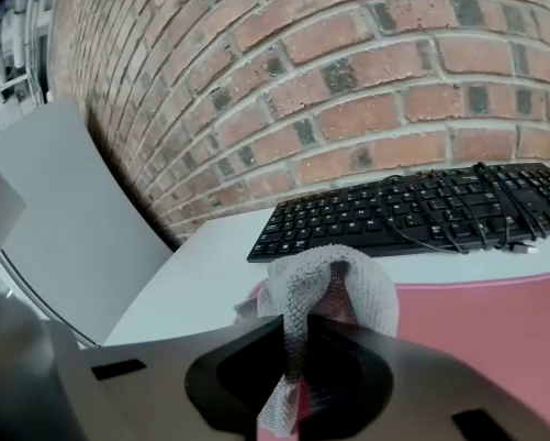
From this vantage point, how far off is the surface at column 146, row 246? Measure in millimetres. Return JSON.
Answer: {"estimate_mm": 587}
Depth-wise, the surface at column 393, row 108 or the surface at column 341, row 136: which comes first? Return JSON.
Answer: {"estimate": "surface at column 393, row 108"}
How do the surface at column 406, row 184 and the surface at column 424, row 338 compare, which is closer to the camera? Return JSON.
Answer: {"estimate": "surface at column 424, row 338"}
